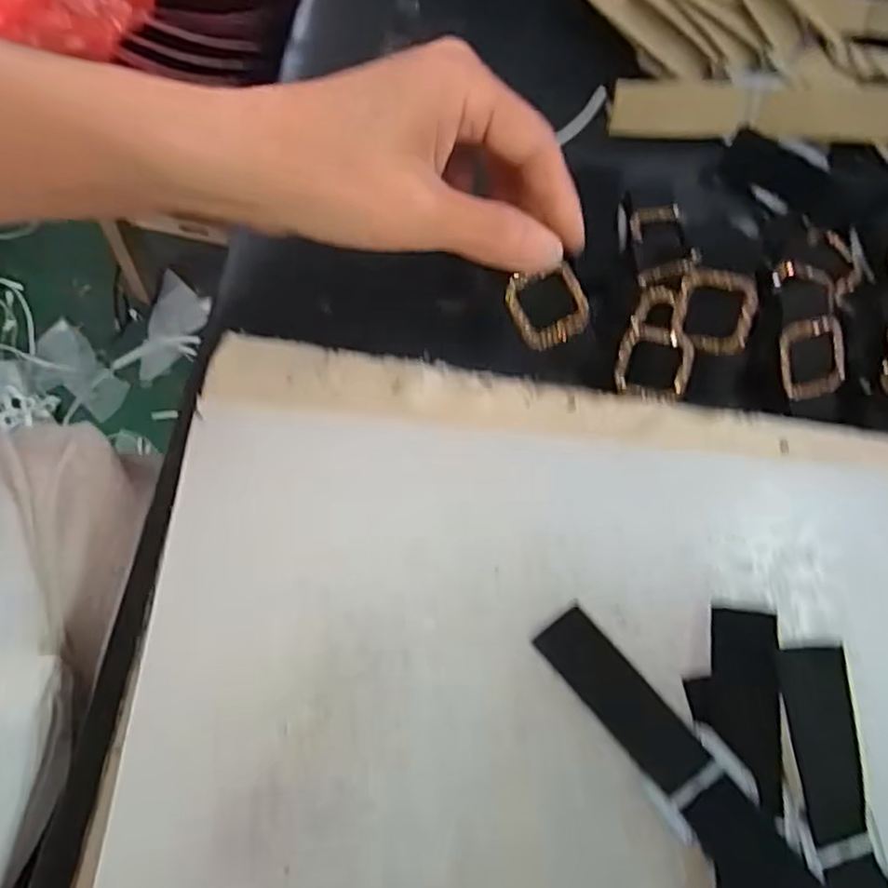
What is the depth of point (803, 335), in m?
0.271
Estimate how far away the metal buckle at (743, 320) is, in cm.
26.4
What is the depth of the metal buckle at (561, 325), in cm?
26.9
